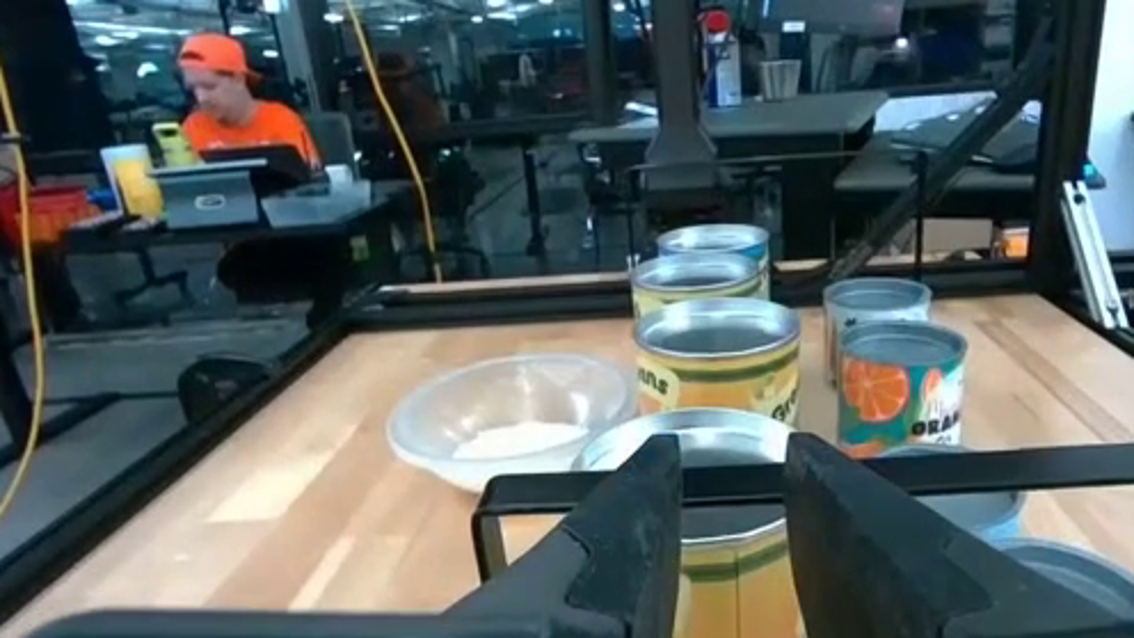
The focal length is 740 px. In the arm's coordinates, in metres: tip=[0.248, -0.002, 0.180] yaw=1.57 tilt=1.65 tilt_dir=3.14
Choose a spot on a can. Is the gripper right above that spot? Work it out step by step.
Can: at (716, 344)
Where the gripper would land: below the image
Error right in the image ≈ 0.010 m
Error up in the image ≈ 0.181 m
Image right, in the arm's axes = (cos(yaw), sin(yaw)) = (cos(1.57), sin(1.57)) = (0.001, 1.000)
Image up, in the arm's axes = (-sin(yaw), cos(yaw)) = (-1.000, 0.001)
Move = error right × image right + error up × image up = 0.010 × (0.001, 1.000) + 0.181 × (-1.000, 0.001) = (-0.181, 0.010) m
New position = tip + move = (0.248, -0.002) + (-0.181, 0.010) = (0.067, 0.008) m
Distance to move = √((-0.181)² + 0.010²) = 0.181 m
Lined up (within 0.02 m)? 0.181 ≥ 0.02, so no
